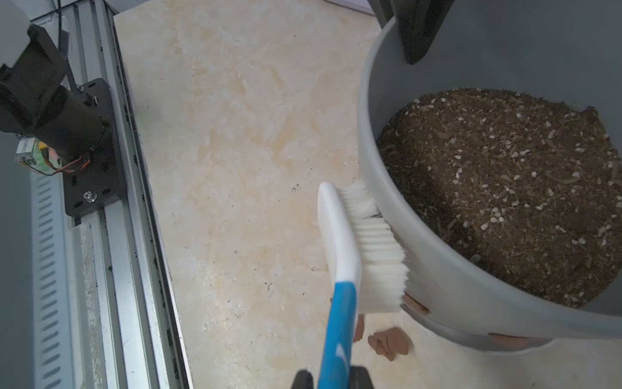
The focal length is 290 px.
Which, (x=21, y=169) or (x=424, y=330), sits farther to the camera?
(x=21, y=169)

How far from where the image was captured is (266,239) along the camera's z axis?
31.1 cm

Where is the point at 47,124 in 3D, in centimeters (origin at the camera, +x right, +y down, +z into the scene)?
(-28.7, -7.1, 33.6)

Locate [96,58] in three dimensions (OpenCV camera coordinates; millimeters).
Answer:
(-334, -197, 479)

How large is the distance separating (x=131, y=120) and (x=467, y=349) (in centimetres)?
50.0

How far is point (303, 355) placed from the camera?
259 millimetres

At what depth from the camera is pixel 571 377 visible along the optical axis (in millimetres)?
216

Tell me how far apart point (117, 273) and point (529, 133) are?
0.404 metres

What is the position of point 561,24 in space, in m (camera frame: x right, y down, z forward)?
(0.157, -0.099, 0.177)

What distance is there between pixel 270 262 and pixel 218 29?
1.182ft

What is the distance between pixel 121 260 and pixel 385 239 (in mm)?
326

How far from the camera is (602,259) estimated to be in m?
0.154

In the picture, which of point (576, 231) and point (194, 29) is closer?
point (576, 231)

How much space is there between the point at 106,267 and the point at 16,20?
9.06 inches

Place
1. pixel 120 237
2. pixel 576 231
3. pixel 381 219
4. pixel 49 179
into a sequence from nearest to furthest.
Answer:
pixel 381 219 → pixel 576 231 → pixel 120 237 → pixel 49 179

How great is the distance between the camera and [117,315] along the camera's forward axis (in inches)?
12.13

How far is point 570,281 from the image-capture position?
15.1cm

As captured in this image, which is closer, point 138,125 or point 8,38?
point 8,38

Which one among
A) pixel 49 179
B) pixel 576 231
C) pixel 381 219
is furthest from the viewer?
pixel 49 179

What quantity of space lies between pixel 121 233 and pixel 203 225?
0.101 meters

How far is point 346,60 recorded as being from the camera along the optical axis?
0.394 m

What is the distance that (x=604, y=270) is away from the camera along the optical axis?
0.496 feet

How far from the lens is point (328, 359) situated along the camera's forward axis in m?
0.079
